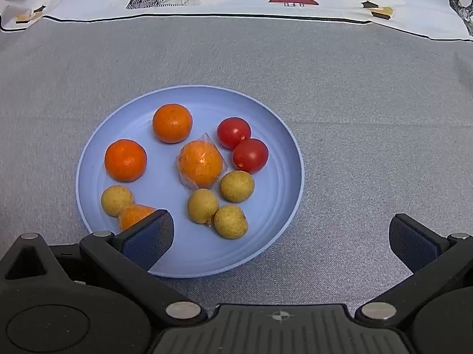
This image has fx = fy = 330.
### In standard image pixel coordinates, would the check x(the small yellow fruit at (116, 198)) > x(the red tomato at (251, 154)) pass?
No.

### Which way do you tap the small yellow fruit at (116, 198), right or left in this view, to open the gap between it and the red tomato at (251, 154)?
Left.

